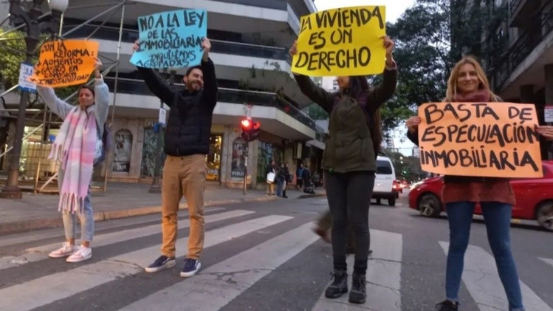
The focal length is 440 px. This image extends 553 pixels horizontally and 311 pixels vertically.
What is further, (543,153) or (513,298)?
(543,153)

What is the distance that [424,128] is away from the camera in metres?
3.46

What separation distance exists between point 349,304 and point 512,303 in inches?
43.0

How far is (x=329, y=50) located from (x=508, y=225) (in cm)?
203

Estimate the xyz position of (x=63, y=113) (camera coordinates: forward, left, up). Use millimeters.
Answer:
(4824, 2320, 463)

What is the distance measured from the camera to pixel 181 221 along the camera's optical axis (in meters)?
7.86

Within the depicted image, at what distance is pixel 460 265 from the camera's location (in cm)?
311

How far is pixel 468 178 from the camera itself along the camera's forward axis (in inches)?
123

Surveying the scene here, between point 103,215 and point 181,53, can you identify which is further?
point 103,215

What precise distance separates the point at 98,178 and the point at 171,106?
2324 cm

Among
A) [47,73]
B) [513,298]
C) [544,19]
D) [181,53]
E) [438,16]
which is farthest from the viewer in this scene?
[438,16]

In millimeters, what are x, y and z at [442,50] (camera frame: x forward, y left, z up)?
(28422, -10706, 6758)

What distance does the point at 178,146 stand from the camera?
4.02m

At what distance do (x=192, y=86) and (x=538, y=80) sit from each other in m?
20.8

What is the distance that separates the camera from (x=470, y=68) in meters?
3.28

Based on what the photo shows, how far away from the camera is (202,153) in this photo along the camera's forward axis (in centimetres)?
405

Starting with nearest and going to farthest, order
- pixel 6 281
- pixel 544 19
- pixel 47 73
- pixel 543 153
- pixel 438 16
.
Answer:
pixel 6 281, pixel 47 73, pixel 543 153, pixel 544 19, pixel 438 16

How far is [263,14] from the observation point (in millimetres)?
26656

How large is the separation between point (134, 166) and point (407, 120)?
2472 centimetres

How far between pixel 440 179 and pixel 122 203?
8.41 metres

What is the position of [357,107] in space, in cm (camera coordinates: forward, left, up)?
(352, -65, 38)

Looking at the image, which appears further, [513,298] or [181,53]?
[181,53]

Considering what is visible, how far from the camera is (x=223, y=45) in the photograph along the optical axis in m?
26.6
